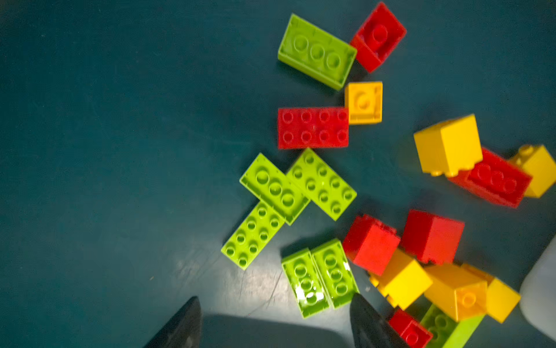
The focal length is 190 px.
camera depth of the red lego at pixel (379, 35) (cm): 16.9
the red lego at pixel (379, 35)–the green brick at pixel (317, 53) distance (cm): 5.3
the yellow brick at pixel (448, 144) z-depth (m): 0.172
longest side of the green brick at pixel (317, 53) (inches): 2.6
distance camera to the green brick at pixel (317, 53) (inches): 7.0
